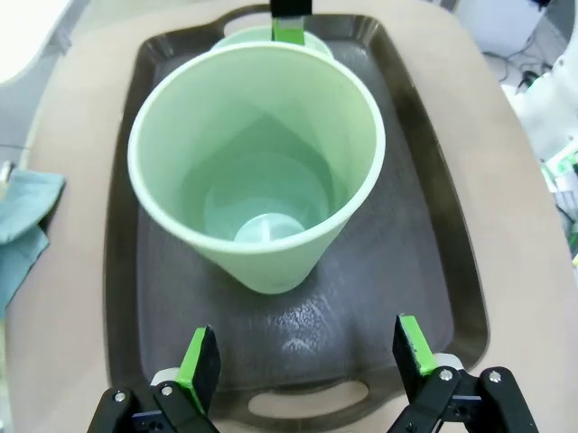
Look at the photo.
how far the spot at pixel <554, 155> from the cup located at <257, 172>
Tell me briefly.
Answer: About 53.2 centimetres.
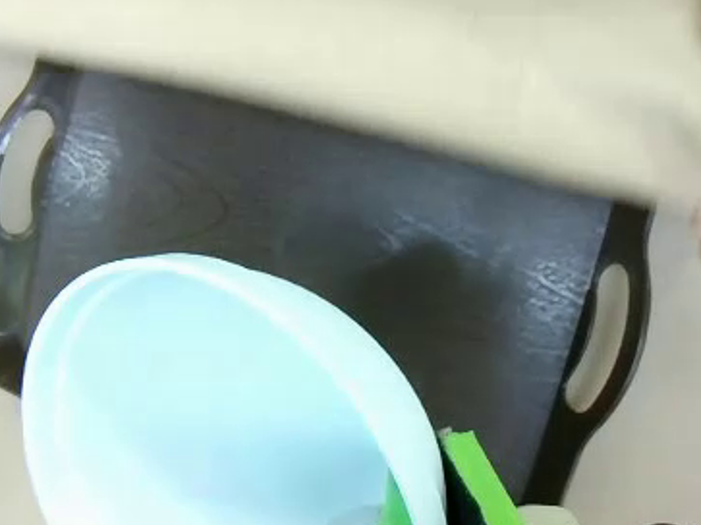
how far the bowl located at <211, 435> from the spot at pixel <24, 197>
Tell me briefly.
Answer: About 34.0 centimetres.
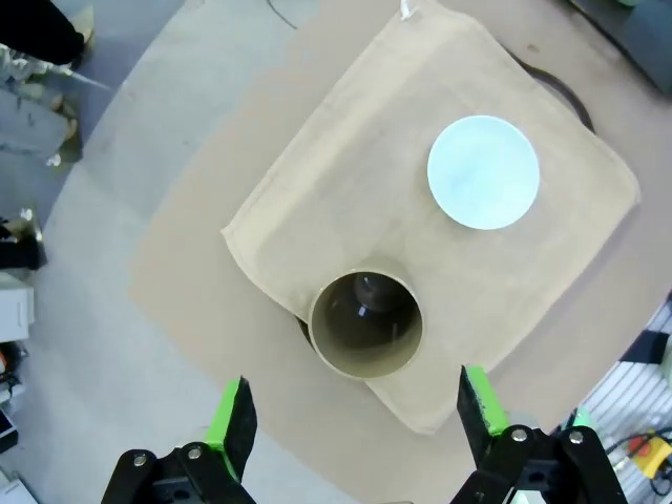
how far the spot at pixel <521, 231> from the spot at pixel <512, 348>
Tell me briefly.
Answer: About 13.2 centimetres.
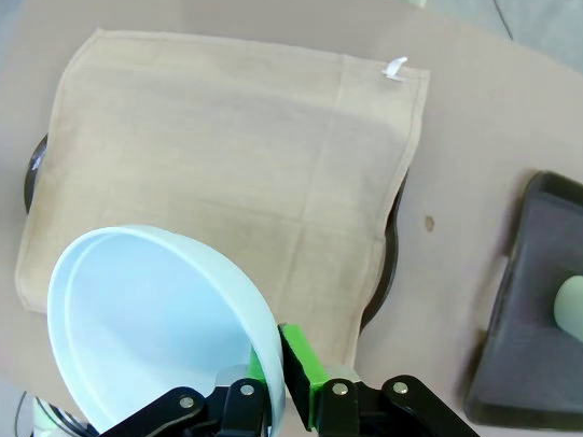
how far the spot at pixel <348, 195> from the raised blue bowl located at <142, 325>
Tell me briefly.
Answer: About 26.0 centimetres.
